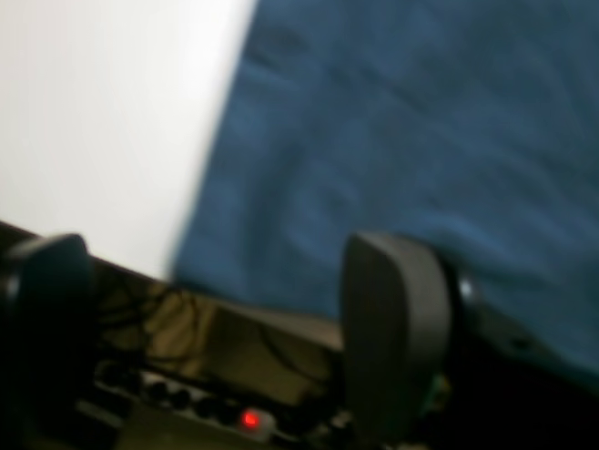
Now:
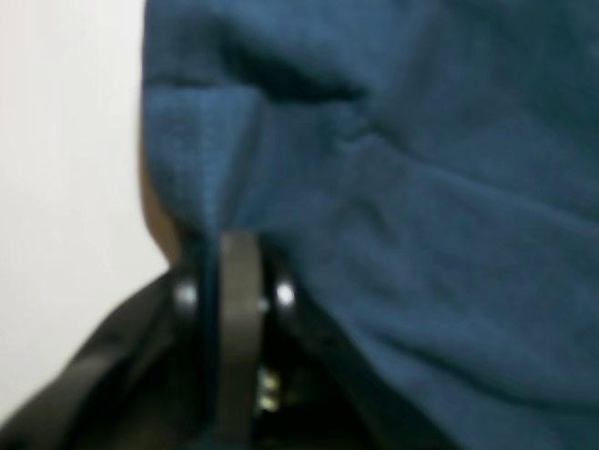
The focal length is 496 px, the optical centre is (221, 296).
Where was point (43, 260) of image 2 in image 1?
[184, 153]
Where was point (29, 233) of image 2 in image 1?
[178, 136]
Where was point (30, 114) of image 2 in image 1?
[187, 67]
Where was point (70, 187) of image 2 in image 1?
[206, 111]
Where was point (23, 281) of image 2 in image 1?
[170, 165]
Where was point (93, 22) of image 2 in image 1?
[230, 19]
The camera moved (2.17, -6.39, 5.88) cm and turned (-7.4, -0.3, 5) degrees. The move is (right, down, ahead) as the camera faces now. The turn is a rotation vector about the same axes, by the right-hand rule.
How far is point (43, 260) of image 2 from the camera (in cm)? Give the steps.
Same point in image 1: (184, 153)
Lens distortion: small
Corrected for the turn = (184, 153) rotated by (7.4, 0.3, -5) degrees = (169, 85)
Parallax in y = 85 − 260 = -175 px
Pixels from centre = 85 − 296 = -211 px
Depth = (focal length × move down − pixels from centre × move ahead) ÷ parallax = (496 × (-6.39) − (-211) × 5.88) ÷ (-175) = (-3169.44 − (-1240.68)) ÷ (-175) = -1928.76 ÷ (-175) = 11.0 cm
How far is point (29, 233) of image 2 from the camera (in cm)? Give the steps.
Same point in image 1: (178, 136)
Lens distortion: small
Corrected for the turn = (178, 136) rotated by (7.4, 0.3, -5) degrees = (161, 67)
Parallax in y = 67 − 233 = -166 px
Pixels from centre = 67 − 296 = -229 px
Depth = (focal length × move down − pixels from centre × move ahead) ÷ parallax = (496 × (-6.39) − (-229) × 5.88) ÷ (-166) = (-3169.44 − (-1346.52)) ÷ (-166) = -1822.92 ÷ (-166) = 11.0 cm
